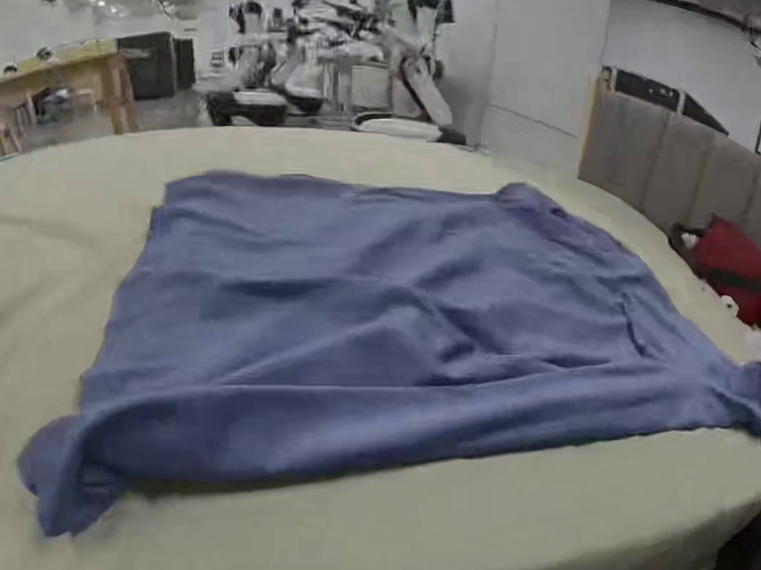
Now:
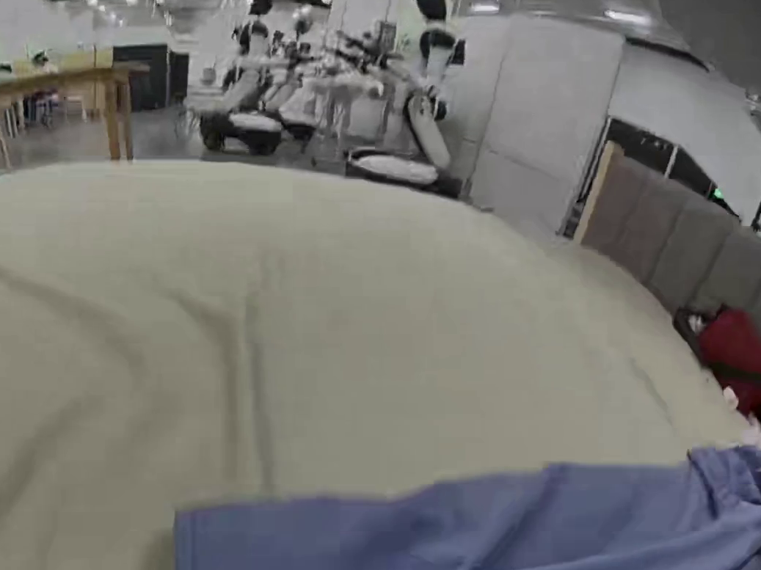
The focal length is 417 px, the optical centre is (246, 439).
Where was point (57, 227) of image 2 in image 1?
[63, 179]
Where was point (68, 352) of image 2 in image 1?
[65, 244]
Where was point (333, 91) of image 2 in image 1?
[336, 62]
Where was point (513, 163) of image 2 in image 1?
[518, 118]
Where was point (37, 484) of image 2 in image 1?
[29, 315]
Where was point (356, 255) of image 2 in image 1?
[329, 172]
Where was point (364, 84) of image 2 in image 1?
[363, 52]
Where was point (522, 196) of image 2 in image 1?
[530, 149]
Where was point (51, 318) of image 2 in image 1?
[53, 228]
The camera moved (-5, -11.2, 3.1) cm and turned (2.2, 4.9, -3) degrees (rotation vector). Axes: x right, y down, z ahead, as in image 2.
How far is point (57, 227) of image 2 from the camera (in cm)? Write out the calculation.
In image 1: (63, 179)
Lens distortion: too large to triangulate
Depth ≈ 50.0 cm
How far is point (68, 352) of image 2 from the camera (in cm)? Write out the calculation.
In image 1: (65, 244)
Lens distortion: too large to triangulate
Depth ≈ 30.4 cm
